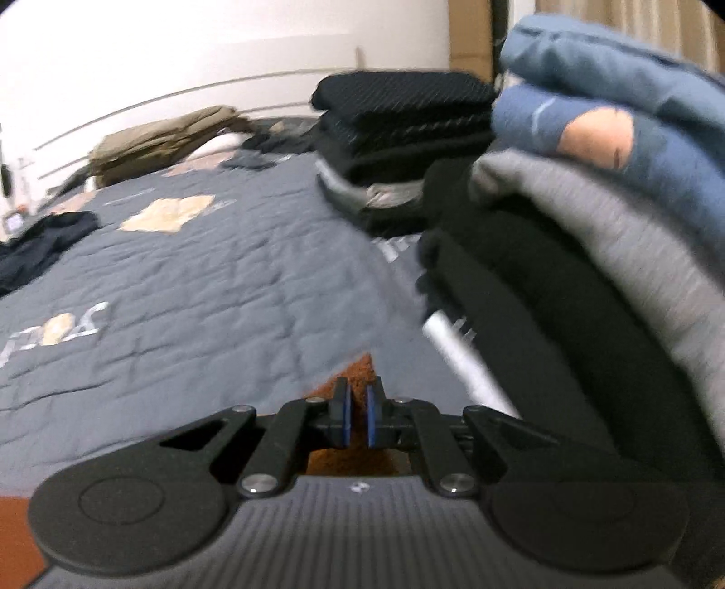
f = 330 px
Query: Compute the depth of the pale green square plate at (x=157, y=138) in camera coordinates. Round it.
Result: I can't answer that: there isn't a pale green square plate in the photo.
Query: Determine whether point (x=122, y=108) is positioned farther from the camera than point (x=631, y=410).
Result: yes
Query: Which of these is closer to the viewer: point (x=596, y=404) or point (x=299, y=274)?
Result: point (x=596, y=404)
Query: Find a bed. Give the pixel, then the depth in metres.
Result: (x=204, y=290), 0.32 m
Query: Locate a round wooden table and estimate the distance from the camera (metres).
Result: I don't see any round wooden table in this image.
